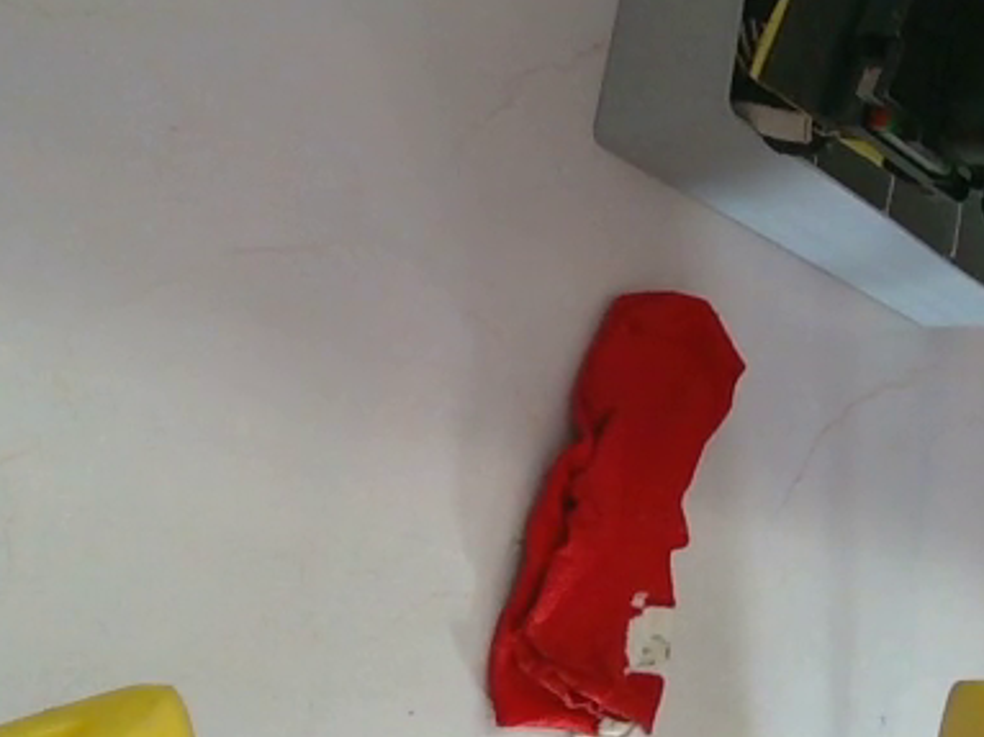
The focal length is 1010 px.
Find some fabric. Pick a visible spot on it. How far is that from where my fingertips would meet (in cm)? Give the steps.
Where the fingertips would meet: at (565, 736), depth ≈ 9.4 cm
Fabric: at (658, 376), depth ≈ 46.4 cm
Forward = object depth - fingertip depth = 46.4 - 9.4 = 37.0 cm
Right of the fingertips ≈ 4.9 cm
Down from the fingertips ≈ -2.8 cm
Distance = sqrt(forward^2 + right^2 + down^2) = sqrt(37.0^2 + 4.9^2 + (-2.8)^2) = 37.4 cm
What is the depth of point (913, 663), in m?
0.637
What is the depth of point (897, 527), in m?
0.624
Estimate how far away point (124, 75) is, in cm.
32.4
